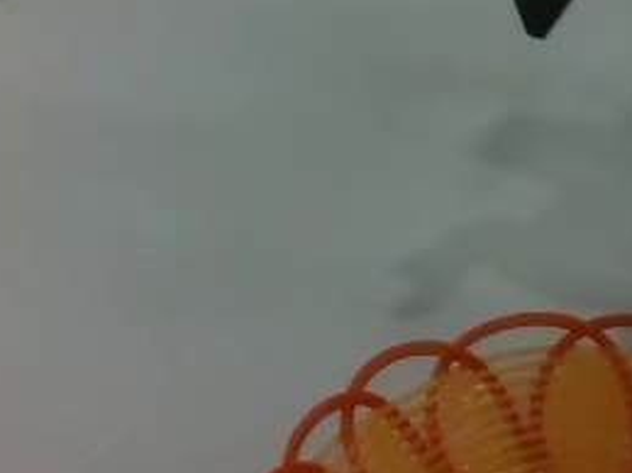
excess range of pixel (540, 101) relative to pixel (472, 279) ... 12.6 centimetres
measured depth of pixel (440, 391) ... 36.8 centimetres
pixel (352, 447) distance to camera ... 34.7 centimetres
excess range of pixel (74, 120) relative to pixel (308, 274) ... 10.2 centimetres
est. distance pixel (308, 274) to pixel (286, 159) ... 8.6 centimetres
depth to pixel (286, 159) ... 57.9 centimetres
